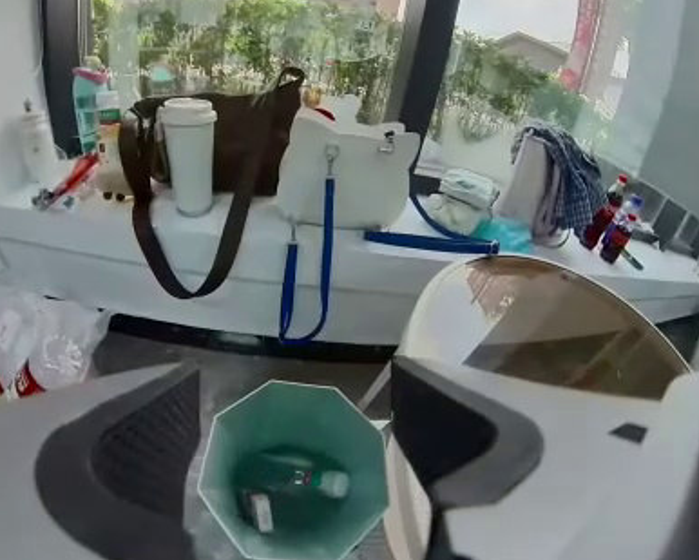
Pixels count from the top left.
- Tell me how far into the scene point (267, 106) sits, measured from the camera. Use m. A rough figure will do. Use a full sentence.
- Point (267, 106) has a depth from the camera of 0.41 meters.
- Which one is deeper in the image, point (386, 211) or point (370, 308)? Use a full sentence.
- When point (370, 308) and point (386, 211) are compared by camera distance, the farther is point (370, 308).
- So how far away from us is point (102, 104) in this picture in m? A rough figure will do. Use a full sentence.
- Seen from the camera, point (102, 104) lies at a depth of 0.28 meters.
